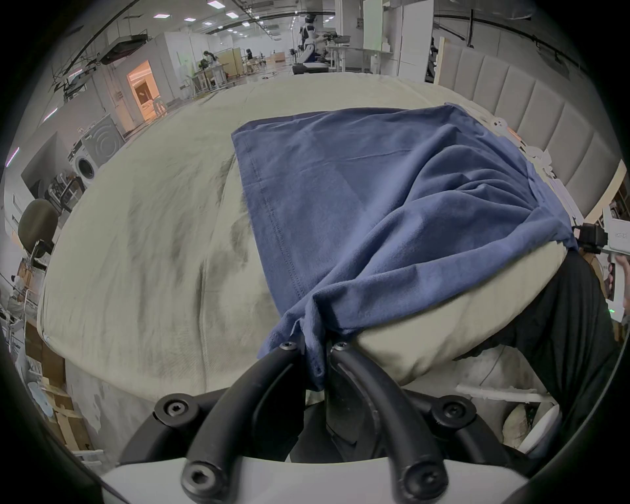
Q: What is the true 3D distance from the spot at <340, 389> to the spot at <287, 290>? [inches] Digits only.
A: 2.6
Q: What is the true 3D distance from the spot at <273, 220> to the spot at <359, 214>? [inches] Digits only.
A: 2.7
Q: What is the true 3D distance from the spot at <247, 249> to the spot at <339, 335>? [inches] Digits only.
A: 3.4
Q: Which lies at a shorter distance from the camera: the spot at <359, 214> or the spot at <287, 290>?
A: spot at <287, 290>
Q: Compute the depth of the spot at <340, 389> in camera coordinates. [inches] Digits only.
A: 2.7
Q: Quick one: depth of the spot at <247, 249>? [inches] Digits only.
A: 5.1
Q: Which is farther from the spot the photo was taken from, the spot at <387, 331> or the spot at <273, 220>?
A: spot at <273, 220>
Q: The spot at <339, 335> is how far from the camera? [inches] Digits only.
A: 3.9
